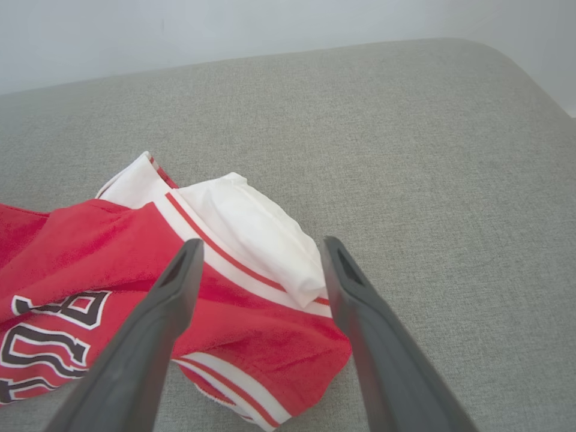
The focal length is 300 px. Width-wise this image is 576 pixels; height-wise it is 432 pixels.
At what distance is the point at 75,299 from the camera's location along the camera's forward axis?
0.533 feet

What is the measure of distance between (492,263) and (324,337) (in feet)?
0.431

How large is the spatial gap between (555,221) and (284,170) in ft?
0.680

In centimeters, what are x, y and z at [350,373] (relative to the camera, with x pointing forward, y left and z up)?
(16.8, -3.7, -9.4)

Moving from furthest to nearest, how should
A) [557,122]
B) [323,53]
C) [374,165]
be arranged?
[323,53], [557,122], [374,165]

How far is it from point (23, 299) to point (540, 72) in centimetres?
83.3

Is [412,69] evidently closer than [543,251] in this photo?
No

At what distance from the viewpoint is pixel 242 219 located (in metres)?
0.181

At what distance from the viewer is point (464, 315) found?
0.183m

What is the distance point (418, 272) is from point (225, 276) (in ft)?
0.418

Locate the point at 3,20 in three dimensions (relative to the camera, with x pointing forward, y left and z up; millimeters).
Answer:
(438, 453, 315)

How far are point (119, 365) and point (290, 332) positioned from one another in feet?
0.352

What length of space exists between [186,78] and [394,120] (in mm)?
239

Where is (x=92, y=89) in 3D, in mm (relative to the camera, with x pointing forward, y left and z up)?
(349, 238, 155)

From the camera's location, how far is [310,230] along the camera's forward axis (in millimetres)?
214

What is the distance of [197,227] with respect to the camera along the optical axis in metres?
0.183

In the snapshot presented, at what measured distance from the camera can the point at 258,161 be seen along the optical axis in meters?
0.252

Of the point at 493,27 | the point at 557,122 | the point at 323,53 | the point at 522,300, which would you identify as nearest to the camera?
the point at 522,300

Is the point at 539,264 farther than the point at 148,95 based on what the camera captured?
No

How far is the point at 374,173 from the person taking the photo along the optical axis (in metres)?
0.243

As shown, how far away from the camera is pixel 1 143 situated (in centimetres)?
28.9

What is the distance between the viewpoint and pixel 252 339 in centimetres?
14.9

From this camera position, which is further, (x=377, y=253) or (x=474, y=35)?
(x=474, y=35)
